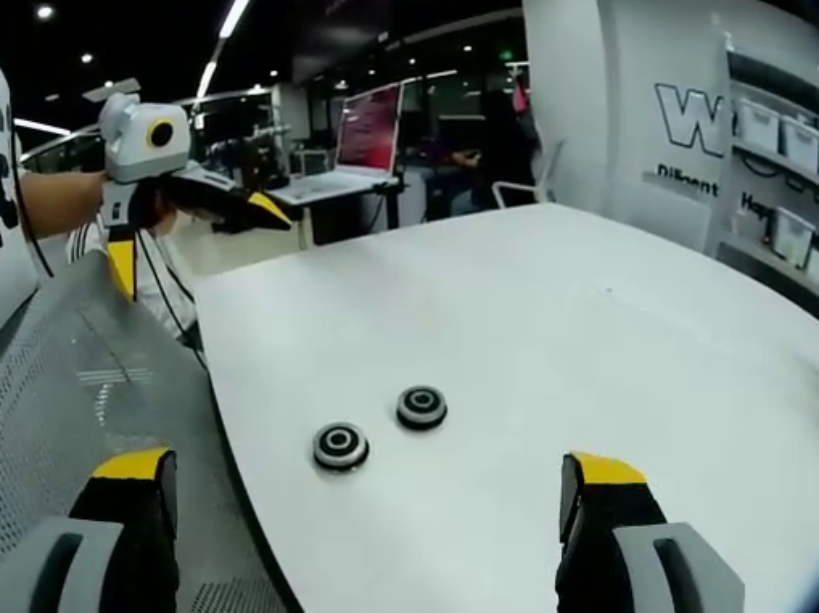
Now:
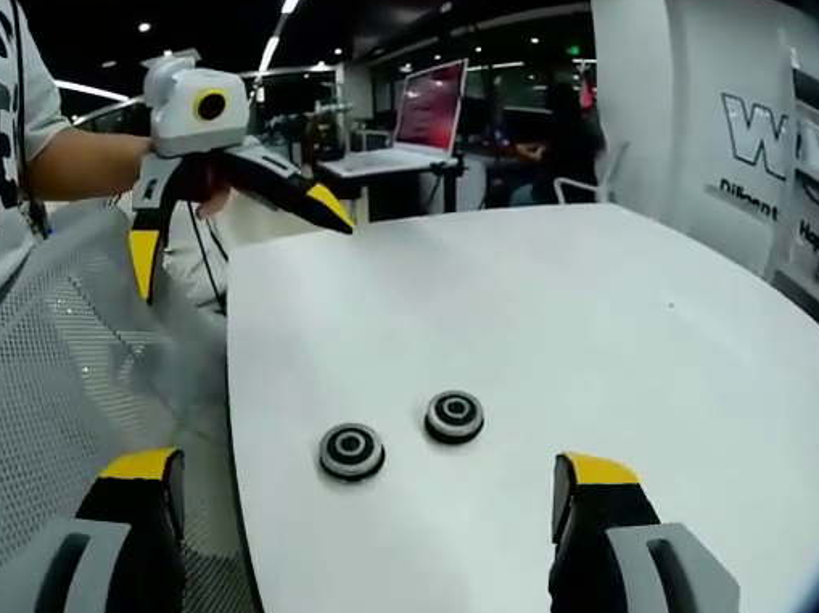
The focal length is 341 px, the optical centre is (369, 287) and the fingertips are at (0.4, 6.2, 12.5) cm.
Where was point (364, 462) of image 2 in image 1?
[352, 453]
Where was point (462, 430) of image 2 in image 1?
[429, 417]
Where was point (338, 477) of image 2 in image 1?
[331, 468]
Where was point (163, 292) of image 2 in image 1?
[149, 325]
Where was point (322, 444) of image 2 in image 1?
[315, 442]
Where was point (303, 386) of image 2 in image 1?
[287, 396]
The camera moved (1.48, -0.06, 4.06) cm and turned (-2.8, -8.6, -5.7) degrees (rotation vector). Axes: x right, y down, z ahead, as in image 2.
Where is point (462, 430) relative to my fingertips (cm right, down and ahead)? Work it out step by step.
Same point in image 1: (429, 417)
Lens distortion: too large to triangulate
Estimated depth: about 21.5 cm
Right of the camera: about 6.5 cm
Down from the camera: about 9.9 cm
Offset = (right, down, depth) - fingertips = (6.5, 9.9, 21.5) - (0.4, 6.2, 12.5) = (6.1, 3.7, 9.0) cm
Is that point where the fingertips would close? no
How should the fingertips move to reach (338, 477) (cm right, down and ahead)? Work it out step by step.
Same point in image 1: (331, 468)
Lens distortion: significant, but it mostly cancels in the depth
Corrected for the turn = (331, 468) rotated by (2.8, 8.6, 5.7) degrees = (366, 444)
Disparity in y = 444 - 477 = -33 px
Pixels from centre = 444 - 287 = 157 px
Depth = (focal length * move down - pixels from centre * move ahead) / disparity = (341 * (-0.06) - 157 * 4.06) / (-33) = (-20.46 - 637.42) / (-33) = -657.88 / (-33) = 19.9 cm
Right of the camera: about -2.0 cm
Down from the camera: about 12.5 cm
Offset = (right, down, depth) - fingertips = (-2.0, 12.5, 19.9) - (0.4, 6.2, 12.5) = (-2.4, 6.3, 7.4) cm
Is that point where the fingertips would close? no
